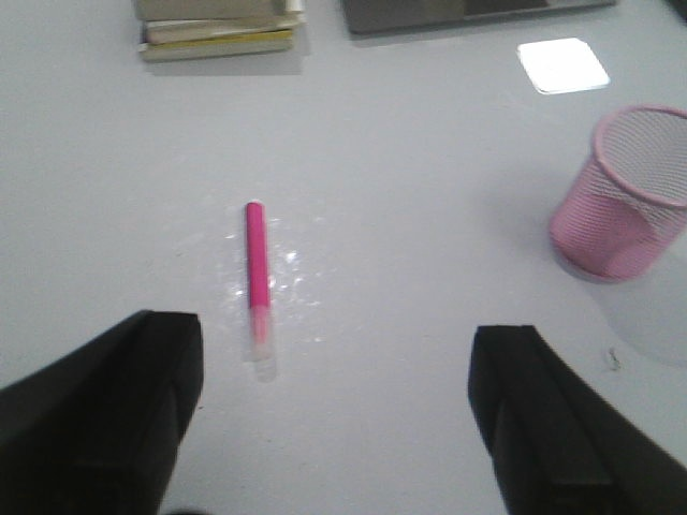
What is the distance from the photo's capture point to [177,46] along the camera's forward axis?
1.749 feet

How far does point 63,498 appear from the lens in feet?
0.24

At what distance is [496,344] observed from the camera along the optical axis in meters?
0.10

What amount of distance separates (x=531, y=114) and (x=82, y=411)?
0.49 meters

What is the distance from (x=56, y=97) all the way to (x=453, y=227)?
400 mm

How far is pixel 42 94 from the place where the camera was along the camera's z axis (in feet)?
1.70

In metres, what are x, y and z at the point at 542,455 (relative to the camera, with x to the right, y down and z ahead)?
(0.028, 0.031, 0.074)

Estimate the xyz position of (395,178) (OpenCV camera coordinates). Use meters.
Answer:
(0.044, -0.047, 0.452)

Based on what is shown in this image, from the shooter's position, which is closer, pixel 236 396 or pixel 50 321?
pixel 236 396

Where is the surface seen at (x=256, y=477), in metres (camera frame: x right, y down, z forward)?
(-0.053, 0.147, 0.318)

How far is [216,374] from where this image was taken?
1.164 ft

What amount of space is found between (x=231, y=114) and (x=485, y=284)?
0.922ft

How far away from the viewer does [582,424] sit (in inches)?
3.12

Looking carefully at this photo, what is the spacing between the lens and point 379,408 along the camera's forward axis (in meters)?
0.34

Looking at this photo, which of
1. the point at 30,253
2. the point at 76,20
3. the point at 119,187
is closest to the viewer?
the point at 30,253

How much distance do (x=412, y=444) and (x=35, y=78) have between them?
496 mm

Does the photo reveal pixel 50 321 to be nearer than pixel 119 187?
Yes

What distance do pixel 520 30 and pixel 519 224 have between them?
0.26 metres

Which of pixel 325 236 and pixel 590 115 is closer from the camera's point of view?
pixel 325 236

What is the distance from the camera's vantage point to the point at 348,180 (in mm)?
451

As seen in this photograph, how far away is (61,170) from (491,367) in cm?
46.2

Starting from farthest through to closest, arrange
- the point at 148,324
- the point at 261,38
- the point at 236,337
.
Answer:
the point at 261,38
the point at 236,337
the point at 148,324

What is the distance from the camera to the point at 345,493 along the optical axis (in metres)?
0.31
